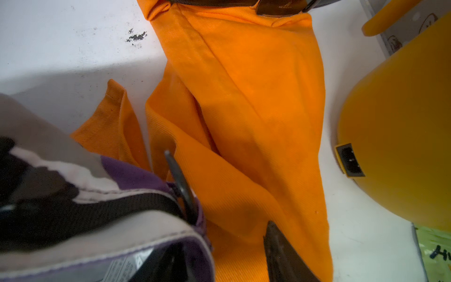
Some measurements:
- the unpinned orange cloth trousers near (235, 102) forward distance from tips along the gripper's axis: 7.9 centimetres
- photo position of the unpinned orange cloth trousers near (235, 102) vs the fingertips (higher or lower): higher
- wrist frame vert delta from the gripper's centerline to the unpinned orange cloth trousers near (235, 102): 5.2 centimetres up
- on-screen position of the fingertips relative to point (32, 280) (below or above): above
